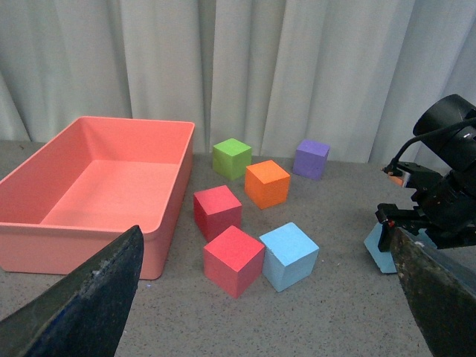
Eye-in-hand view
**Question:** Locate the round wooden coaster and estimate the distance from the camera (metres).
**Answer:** Not in the image.

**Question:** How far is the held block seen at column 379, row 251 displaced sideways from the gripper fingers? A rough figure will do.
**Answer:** 0.20 m right.

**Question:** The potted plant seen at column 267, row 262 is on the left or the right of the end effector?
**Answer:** Not in view.

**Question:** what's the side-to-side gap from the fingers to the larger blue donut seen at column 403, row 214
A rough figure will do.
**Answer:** Not visible.

